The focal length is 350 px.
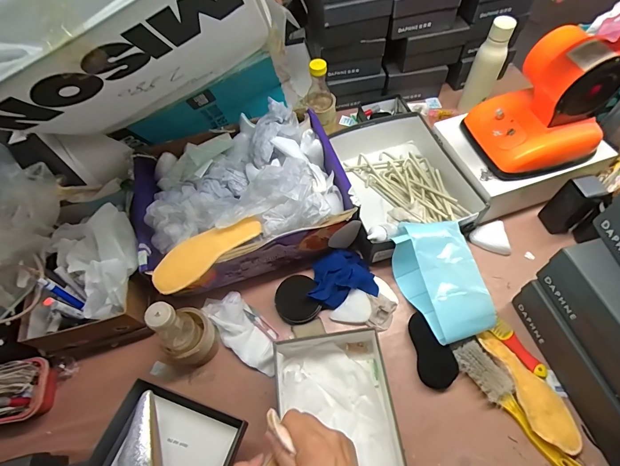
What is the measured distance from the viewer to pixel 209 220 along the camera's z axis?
0.653m

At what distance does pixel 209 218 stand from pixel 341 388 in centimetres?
38.4

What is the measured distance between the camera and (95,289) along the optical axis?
574 mm

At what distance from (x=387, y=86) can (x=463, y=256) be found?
0.547 meters

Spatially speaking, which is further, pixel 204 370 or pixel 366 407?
pixel 204 370

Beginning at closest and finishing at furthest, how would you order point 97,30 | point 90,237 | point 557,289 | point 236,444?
point 97,30 < point 236,444 < point 557,289 < point 90,237

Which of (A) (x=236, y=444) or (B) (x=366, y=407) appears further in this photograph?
(B) (x=366, y=407)

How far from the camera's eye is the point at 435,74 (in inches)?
37.02

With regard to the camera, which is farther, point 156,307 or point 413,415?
point 413,415

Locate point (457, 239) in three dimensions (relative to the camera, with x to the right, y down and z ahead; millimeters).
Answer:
(274, 12, 643)

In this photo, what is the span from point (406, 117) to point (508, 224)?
1.124 feet

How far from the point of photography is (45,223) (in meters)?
0.670

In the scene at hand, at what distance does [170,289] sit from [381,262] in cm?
41.4

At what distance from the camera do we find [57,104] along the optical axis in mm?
412

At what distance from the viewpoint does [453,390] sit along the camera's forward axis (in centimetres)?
59.8

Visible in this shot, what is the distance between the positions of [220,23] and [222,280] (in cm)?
44.9

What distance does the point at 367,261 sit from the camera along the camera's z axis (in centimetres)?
73.8

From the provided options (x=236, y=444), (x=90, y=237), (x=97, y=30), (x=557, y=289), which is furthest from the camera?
(x=90, y=237)

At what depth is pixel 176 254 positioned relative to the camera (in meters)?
0.604

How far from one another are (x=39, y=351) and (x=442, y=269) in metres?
0.723

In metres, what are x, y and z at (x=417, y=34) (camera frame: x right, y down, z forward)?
(0.262, -0.482, 0.843)

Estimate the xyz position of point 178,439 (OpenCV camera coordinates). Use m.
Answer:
(-0.192, 0.301, 0.506)

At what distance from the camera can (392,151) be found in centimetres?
89.2
